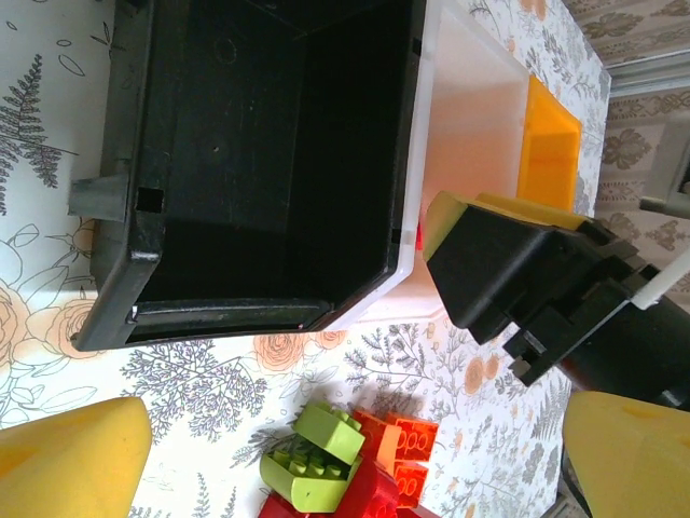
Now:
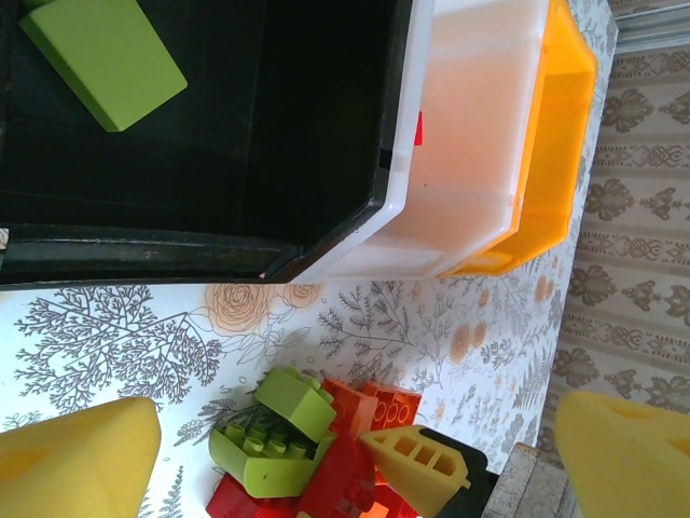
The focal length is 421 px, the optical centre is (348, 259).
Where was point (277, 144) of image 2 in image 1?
[310, 221]
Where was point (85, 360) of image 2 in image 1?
[166, 397]
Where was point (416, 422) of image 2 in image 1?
[435, 450]
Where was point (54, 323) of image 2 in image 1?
[145, 368]
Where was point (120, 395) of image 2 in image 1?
[190, 425]
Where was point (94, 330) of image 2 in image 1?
[172, 373]
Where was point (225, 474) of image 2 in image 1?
[270, 494]
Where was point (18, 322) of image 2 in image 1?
[122, 368]
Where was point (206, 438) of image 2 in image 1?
[255, 462]
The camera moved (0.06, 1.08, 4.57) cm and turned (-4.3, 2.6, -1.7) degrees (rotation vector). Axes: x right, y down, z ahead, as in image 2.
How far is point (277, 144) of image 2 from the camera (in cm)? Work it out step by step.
Match in image 1: (310, 221)
Lens distortion: small
With the camera's turn undone = (310, 221) rotated by (4.3, -2.6, 1.7) degrees = (292, 187)
Parallax in y = 187 - 144 = 43 px
Pixels from centre = 187 - 259 = -72 px
Depth = (focal length * move down - pixels from centre * move ahead) / parallax = (421 * 1.08 - (-72) * 4.57) / 43 = (454.68 - (-329.04)) / 43 = 783.72 / 43 = 18.2 cm
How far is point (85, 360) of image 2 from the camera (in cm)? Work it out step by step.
Match in image 1: (166, 397)
Lens distortion: small
With the camera's turn undone = (166, 397) rotated by (4.3, -2.6, 1.7) degrees = (143, 360)
Parallax in x = 143 - 85 = 58 px
Pixels from centre = 143 - 348 = -205 px
Depth = (focal length * move right - pixels from centre * move ahead) / parallax = (421 * 0.06 - (-205) * 4.57) / 58 = (25.26 - (-936.85)) / 58 = 962.11 / 58 = 16.6 cm
